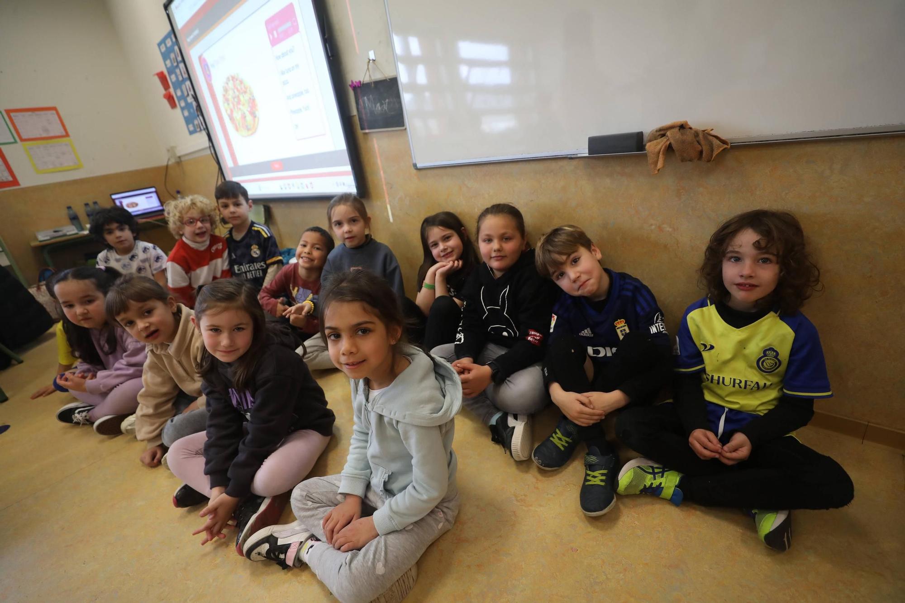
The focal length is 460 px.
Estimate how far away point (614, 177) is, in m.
1.188
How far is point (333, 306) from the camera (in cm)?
85.3
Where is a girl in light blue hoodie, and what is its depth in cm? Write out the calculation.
Location: (382, 454)
Endpoints: (357, 598), (390, 289)
Apparent size = sqrt((390 - 357)^2 + (598 - 289)^2) = 311 px
True size: about 60.9 cm
Depth = focal length * true size / apparent size = 460 * 60.9 / 311 = 90.1 cm
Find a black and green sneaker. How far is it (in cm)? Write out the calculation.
Location: (597, 482)
Endpoints: (595, 516), (599, 450)
Apparent size = sqrt((599 - 595)^2 + (516 - 450)^2) = 66 px
True size: about 14.7 cm
Depth = focal length * true size / apparent size = 460 * 14.7 / 66 = 102.5 cm
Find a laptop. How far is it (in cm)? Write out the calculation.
Location: (139, 202)
Endpoints: (110, 197), (163, 206)
Apparent size = sqrt((163 - 110)^2 + (206 - 197)^2) = 54 px
True size: about 41.3 cm
Depth = focal length * true size / apparent size = 460 * 41.3 / 54 = 351.8 cm
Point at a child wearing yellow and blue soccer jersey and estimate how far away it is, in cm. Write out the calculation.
Location: (744, 386)
Endpoints: (727, 506), (765, 210)
Apparent size = sqrt((765 - 727)^2 + (506 - 210)^2) = 298 px
True size: about 61.9 cm
Depth = focal length * true size / apparent size = 460 * 61.9 / 298 = 95.6 cm
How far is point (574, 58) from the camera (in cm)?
113.7
